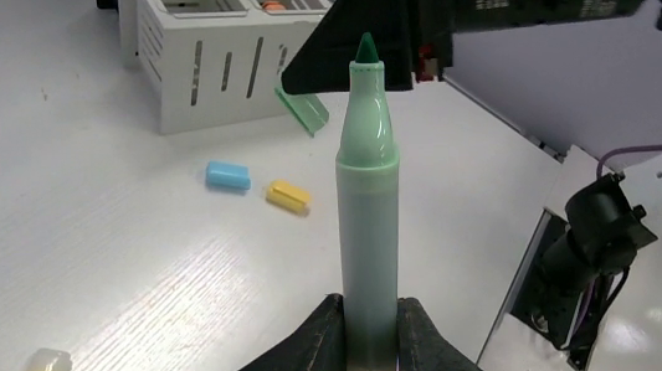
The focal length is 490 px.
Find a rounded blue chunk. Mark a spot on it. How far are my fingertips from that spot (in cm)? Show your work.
Where the fingertips would meet: at (373, 306), depth ≈ 14.9 cm
Rounded blue chunk: at (226, 175), depth ≈ 48.6 cm
Forward = object depth − fingertip depth = 48.6 − 14.9 = 33.7 cm
Right of the fingertips ≈ -16.0 cm
Down from the fingertips ≈ -9.4 cm
Straight-line distance = √(forward² + right² + down²) = √(33.7² + (-16.0)² + (-9.4)²) = 38.5 cm
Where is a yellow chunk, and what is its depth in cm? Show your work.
Pixel: (288, 196)
Opposite edges: (269, 187), (308, 206)
Size in the image = √((308 − 269)² + (206 − 187)²) = 43 px
Real size ≈ 4.5 cm
Depth = focal length × real size / size in the image = 490 × 4.5 / 43 = 51.3 cm
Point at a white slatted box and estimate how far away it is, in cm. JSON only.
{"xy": [203, 53], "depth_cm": 44.9}
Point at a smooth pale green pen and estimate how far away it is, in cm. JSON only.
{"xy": [367, 196], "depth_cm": 10.5}
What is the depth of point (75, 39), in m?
0.525
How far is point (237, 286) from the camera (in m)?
0.441
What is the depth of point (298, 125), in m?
0.585
